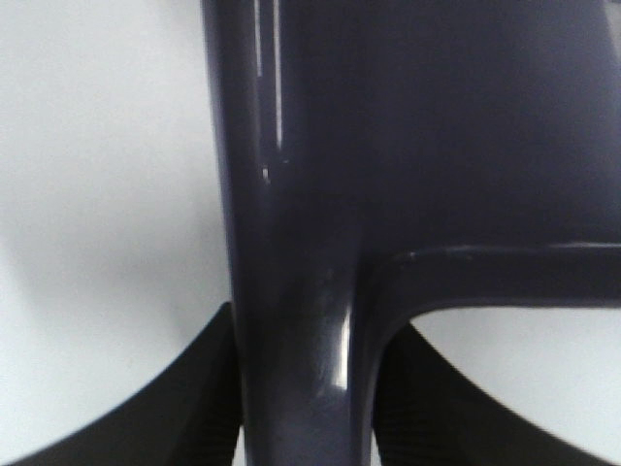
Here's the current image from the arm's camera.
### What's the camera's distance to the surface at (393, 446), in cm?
About 9.4 centimetres.

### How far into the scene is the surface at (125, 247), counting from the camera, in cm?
Looks like 13.4 centimetres.

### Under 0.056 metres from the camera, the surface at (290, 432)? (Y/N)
N.

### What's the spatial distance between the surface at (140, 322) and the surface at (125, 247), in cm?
Looks like 2.5 centimetres.

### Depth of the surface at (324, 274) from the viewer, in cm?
11.9 centimetres.

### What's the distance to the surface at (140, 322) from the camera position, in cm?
That's 14.3 centimetres.

